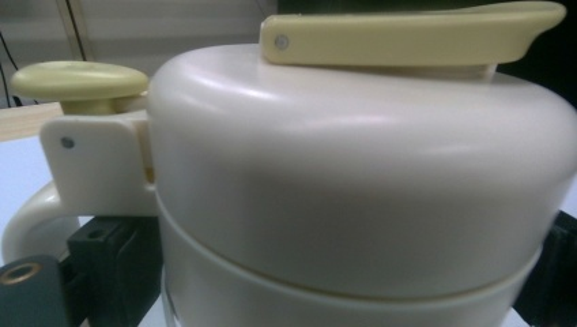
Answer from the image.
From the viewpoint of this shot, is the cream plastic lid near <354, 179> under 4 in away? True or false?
true
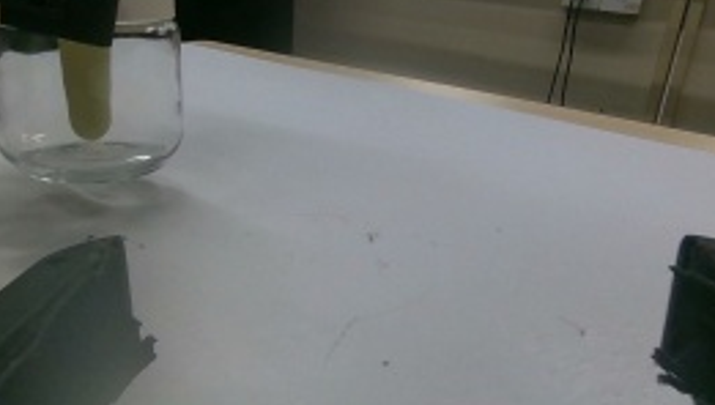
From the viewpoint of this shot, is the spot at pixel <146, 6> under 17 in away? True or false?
true
